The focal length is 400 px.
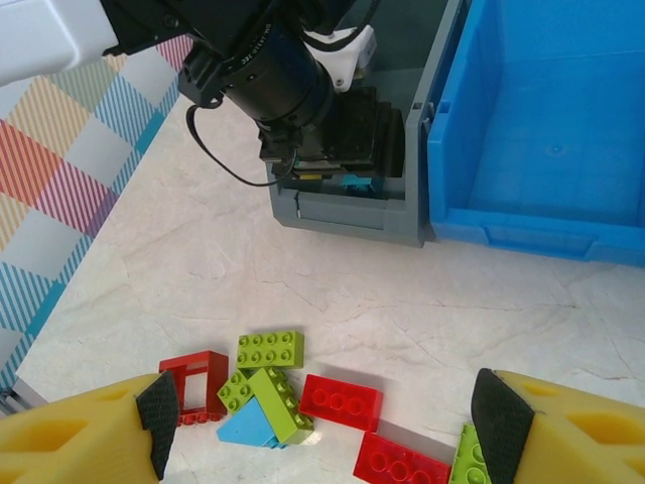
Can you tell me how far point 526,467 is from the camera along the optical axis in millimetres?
71

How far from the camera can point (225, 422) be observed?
0.345m

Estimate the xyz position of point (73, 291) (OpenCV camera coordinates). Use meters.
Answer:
(-0.359, 0.071, 0.575)

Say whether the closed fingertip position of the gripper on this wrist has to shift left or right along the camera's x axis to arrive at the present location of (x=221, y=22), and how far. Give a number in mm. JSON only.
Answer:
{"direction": "left", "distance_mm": 48}

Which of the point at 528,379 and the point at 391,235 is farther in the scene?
the point at 391,235

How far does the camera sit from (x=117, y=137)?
67.9 cm

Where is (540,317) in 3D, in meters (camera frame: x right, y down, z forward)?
(0.172, 0.057, 0.303)

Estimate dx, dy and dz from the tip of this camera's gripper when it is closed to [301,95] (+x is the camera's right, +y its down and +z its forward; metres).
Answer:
(-0.012, -0.130, 0.159)

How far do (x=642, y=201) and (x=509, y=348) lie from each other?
0.149 m

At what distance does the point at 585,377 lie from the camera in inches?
10.84

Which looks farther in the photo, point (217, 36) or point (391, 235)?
point (391, 235)

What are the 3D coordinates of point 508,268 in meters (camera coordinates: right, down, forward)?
(0.159, 0.021, 0.329)

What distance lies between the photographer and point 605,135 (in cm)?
33.8

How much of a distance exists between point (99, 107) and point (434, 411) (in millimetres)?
665

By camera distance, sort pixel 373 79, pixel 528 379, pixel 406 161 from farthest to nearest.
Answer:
pixel 373 79, pixel 406 161, pixel 528 379

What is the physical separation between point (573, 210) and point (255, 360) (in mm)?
306

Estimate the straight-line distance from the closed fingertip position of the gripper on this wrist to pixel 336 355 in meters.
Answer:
0.277

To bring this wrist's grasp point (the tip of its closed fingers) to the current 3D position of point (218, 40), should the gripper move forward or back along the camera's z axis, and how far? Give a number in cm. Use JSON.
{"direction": "forward", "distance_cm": 10.6}

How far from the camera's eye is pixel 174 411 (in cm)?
9.2

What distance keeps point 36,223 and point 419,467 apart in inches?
24.40

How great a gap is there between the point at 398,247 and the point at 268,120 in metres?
0.183

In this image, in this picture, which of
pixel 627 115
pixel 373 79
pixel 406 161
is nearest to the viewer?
pixel 406 161

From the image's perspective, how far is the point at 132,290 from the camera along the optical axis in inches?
20.48

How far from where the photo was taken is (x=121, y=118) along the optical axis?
68.1 cm

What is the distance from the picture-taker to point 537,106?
378mm

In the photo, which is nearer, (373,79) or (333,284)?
(333,284)

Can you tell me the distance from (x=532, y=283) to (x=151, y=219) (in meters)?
0.488
